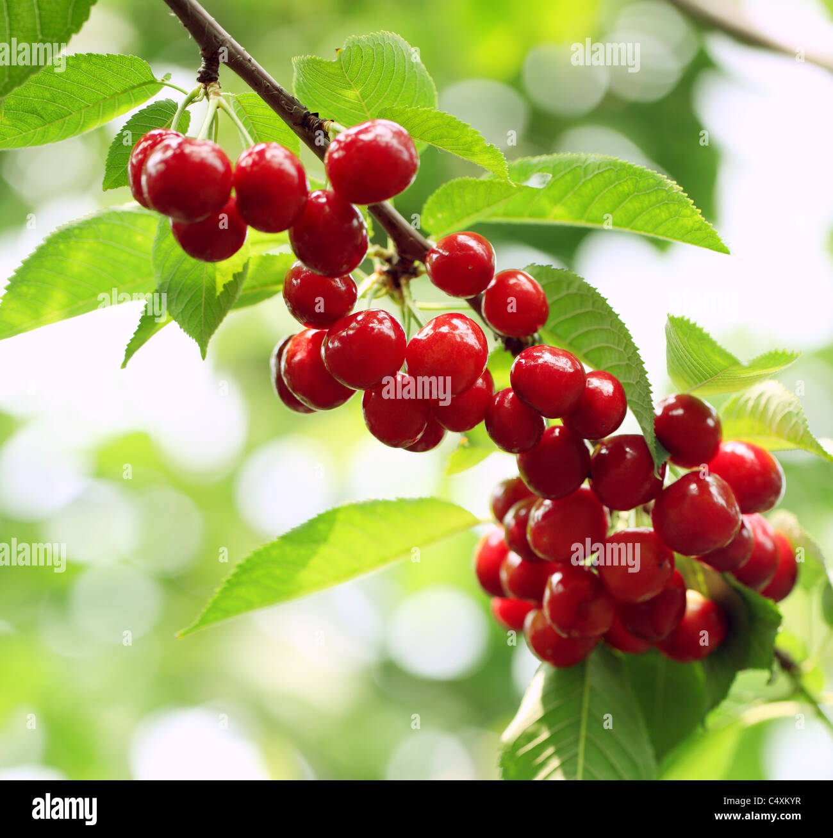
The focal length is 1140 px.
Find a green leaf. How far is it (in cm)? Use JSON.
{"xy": [573, 199], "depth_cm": 27.8}
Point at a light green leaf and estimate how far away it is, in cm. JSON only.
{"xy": [333, 553], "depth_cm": 30.9}
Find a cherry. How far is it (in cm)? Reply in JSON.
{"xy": [371, 161], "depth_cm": 22.5}
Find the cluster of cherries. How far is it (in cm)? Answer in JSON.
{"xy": [630, 564], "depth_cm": 28.0}
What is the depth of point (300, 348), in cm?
26.0
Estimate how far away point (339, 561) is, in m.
0.31
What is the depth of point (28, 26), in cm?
20.8
